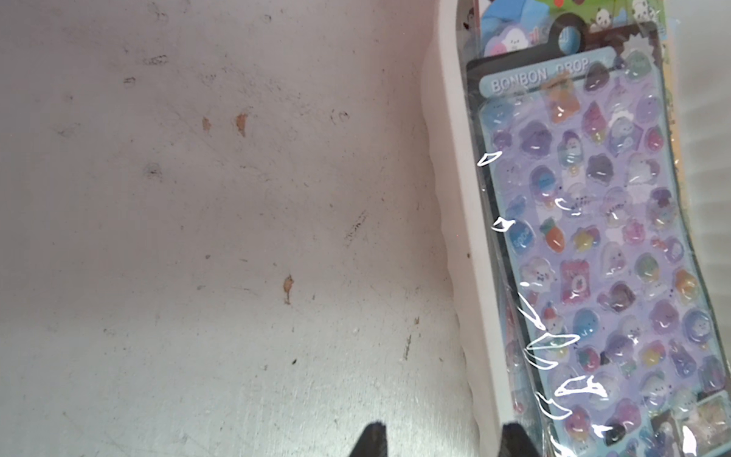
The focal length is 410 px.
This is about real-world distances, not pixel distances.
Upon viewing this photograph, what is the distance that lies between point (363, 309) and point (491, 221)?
65 millimetres

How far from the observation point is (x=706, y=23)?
16.6 centimetres

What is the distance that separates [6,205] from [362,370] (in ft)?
0.45

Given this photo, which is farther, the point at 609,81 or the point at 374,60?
the point at 374,60

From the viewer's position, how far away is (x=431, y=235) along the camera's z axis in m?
0.18

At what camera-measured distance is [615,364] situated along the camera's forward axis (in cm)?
15.2

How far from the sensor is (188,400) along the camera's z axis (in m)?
0.17

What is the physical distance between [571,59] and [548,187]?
0.158 ft

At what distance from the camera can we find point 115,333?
0.17 meters

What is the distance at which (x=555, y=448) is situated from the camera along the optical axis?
0.16 m

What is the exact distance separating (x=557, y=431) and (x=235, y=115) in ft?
0.57

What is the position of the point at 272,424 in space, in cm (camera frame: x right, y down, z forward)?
(-3.5, 7.3, 17.4)

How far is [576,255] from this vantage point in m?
0.15

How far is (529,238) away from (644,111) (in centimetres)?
7.2

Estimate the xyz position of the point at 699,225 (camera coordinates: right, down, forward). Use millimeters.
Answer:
(179, -1, 191)

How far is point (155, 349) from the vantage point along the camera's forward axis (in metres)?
0.17

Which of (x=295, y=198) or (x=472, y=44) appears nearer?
(x=472, y=44)

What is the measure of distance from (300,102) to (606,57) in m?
0.13

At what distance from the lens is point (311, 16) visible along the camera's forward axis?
0.17 m

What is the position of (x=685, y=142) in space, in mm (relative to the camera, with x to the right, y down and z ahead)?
(173, -44, 193)

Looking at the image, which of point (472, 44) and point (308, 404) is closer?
point (472, 44)
